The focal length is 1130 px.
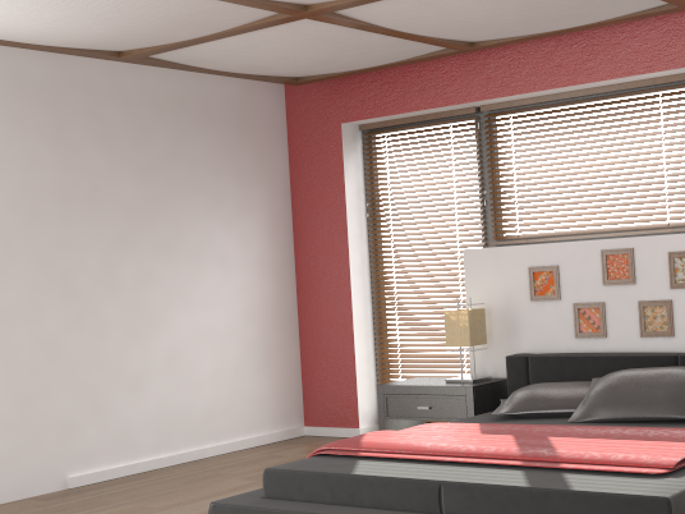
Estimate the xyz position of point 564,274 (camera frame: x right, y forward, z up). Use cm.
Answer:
(127, 641, -10)

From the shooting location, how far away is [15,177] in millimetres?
6357

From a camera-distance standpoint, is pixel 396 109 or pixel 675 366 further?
pixel 396 109

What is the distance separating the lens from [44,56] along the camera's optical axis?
6.53 metres

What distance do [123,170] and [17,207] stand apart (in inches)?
29.5

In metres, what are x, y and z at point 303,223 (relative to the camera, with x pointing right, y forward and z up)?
(-0.26, 7.88, 0.23)

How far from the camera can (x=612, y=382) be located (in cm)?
540

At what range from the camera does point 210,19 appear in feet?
18.2

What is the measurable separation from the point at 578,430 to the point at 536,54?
2.59 meters

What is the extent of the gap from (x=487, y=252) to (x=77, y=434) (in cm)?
256

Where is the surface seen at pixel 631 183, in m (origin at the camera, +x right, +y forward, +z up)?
(1.67, 6.42, 0.43)

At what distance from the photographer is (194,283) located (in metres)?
7.26

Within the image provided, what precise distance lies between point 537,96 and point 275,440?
2873 millimetres

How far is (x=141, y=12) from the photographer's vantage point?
526 centimetres

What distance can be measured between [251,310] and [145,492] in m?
1.75

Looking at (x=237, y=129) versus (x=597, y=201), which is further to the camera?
(x=237, y=129)

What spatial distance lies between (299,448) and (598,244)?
2396 millimetres

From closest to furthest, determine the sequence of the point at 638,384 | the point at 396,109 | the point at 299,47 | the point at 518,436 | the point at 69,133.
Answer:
the point at 518,436
the point at 638,384
the point at 299,47
the point at 69,133
the point at 396,109

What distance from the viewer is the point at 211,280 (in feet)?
24.1

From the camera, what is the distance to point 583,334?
632 cm

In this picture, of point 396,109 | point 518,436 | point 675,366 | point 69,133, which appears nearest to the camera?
point 518,436

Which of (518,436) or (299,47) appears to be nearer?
(518,436)

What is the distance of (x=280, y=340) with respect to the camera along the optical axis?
25.6 feet
